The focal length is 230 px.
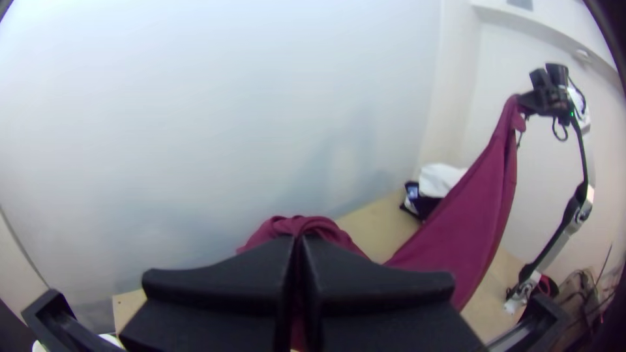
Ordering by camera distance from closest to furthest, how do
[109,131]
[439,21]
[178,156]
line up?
[109,131]
[178,156]
[439,21]

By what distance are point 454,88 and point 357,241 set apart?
126.9cm

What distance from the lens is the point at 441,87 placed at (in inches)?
40.83

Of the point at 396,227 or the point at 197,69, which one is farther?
the point at 396,227

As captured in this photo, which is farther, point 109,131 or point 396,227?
point 396,227

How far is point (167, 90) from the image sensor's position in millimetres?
418

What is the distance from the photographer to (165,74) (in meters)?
0.398

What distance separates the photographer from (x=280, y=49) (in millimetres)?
514

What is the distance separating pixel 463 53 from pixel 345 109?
122.9 centimetres

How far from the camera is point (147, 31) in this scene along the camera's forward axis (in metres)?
0.325

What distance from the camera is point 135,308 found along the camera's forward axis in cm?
38.4

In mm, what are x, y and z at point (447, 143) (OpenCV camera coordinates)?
(1127, -275, 1400)

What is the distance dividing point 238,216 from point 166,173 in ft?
0.877

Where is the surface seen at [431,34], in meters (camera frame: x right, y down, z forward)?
(0.674, -0.732, 0.805)

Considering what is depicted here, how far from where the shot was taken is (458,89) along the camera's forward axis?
1188 mm

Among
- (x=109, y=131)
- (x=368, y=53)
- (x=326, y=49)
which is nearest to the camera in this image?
(x=109, y=131)

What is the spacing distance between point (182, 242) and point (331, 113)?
0.620 meters

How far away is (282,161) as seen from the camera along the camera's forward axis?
683 millimetres

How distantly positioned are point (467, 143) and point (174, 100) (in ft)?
7.069

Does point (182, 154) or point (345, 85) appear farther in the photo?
point (345, 85)

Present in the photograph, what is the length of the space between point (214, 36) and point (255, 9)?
12.4 centimetres

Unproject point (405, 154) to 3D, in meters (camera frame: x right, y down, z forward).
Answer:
(0.566, -0.137, 1.072)

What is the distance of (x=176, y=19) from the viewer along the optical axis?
34.7cm
